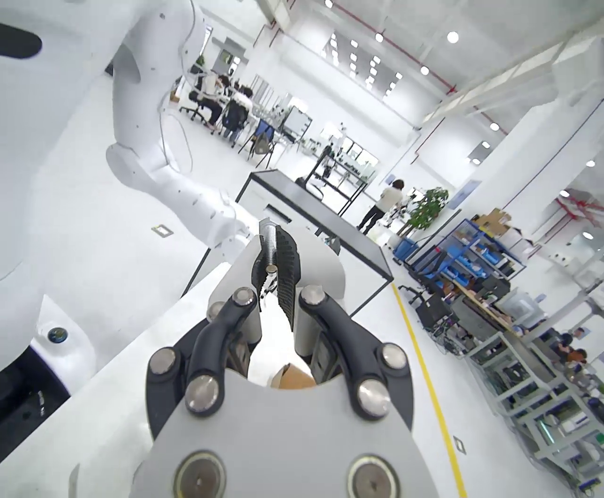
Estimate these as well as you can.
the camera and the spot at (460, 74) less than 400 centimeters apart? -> no
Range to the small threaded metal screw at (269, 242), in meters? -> 0.126 meters
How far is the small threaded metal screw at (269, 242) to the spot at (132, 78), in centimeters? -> 39.8 centimeters
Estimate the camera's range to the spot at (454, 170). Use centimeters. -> 600.0 centimeters
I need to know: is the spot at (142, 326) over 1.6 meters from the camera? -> no
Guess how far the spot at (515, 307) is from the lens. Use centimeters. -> 333.1 centimeters
